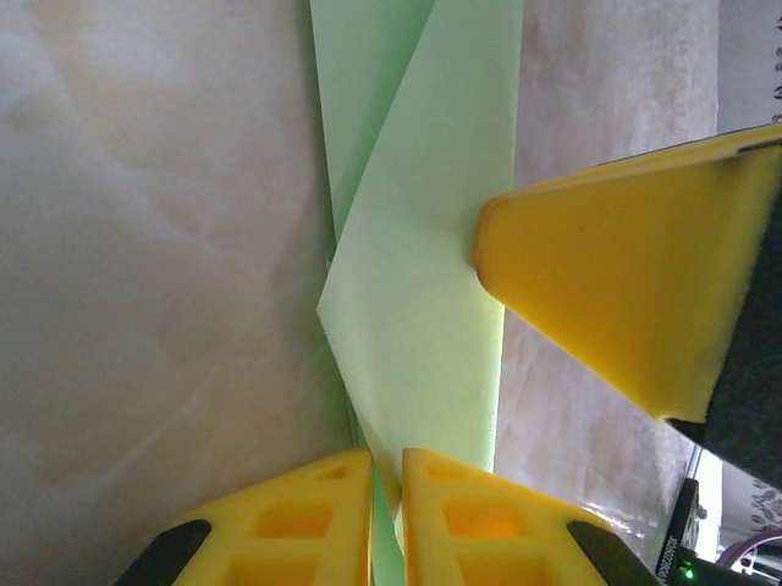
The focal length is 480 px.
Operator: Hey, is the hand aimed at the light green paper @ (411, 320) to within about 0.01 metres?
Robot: no
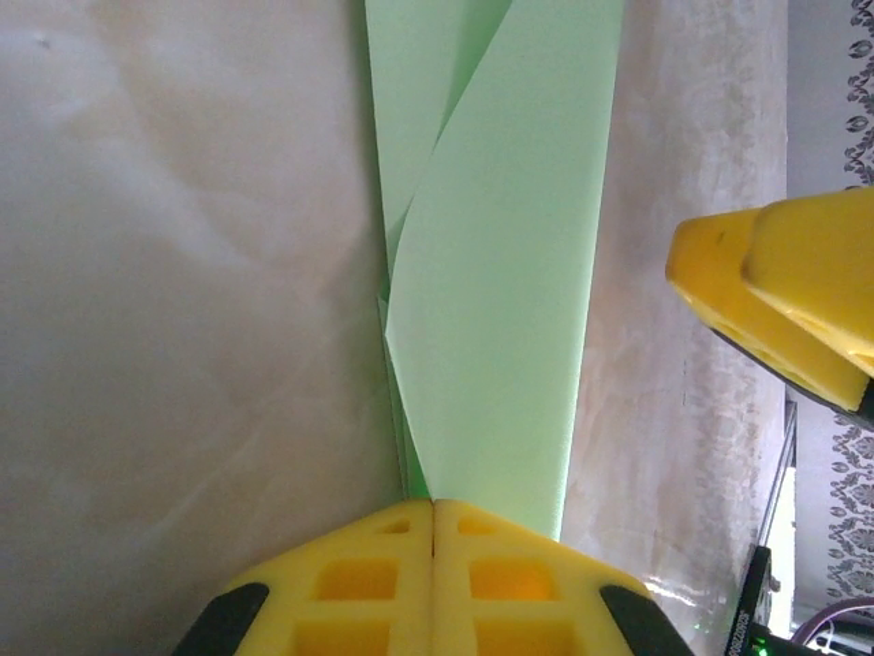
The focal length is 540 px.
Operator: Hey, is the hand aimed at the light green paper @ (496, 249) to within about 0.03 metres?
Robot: no
